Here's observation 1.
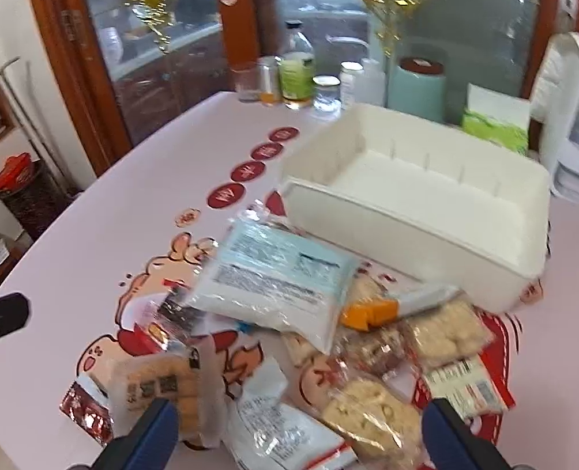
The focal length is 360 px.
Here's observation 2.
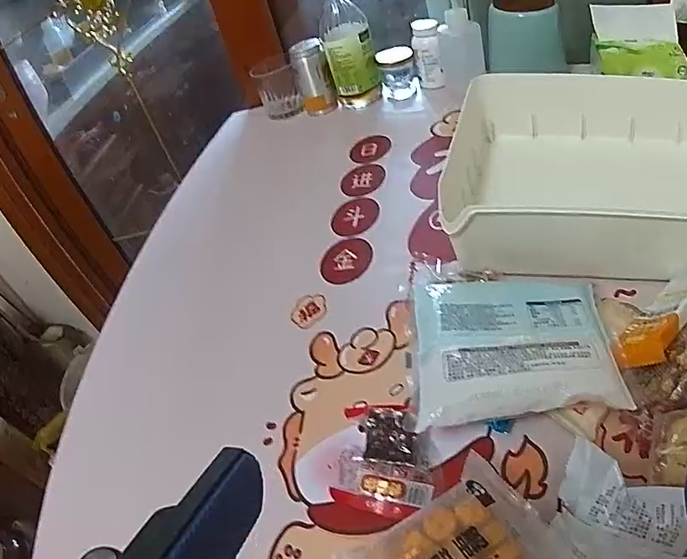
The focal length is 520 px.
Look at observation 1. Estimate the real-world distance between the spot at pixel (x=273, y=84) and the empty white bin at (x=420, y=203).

approximately 44.0 cm

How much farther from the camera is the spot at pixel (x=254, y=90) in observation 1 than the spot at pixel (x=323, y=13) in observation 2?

10.1 cm

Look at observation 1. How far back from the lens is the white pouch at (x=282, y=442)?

approximately 21.8 cm

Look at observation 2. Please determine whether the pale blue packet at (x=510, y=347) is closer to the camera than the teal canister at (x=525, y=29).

yes

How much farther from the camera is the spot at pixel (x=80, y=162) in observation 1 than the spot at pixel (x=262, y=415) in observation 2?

93.8 cm

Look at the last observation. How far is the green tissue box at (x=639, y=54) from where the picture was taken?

approximately 55.7 cm

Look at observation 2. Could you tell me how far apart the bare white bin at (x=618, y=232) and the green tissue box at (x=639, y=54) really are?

approximately 37.3 cm

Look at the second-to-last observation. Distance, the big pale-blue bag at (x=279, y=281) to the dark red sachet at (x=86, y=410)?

approximately 24.0 cm

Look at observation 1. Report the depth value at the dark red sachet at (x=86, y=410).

approximately 27.9 cm

